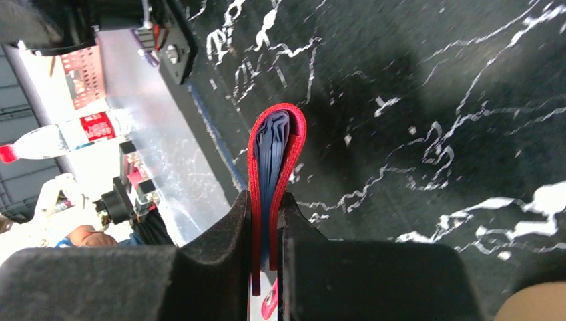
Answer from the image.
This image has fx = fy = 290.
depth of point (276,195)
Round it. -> 11 centimetres
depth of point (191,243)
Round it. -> 8 centimetres
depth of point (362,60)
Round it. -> 15 centimetres
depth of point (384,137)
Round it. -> 16 centimetres
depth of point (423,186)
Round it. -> 15 centimetres
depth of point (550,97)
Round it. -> 10 centimetres
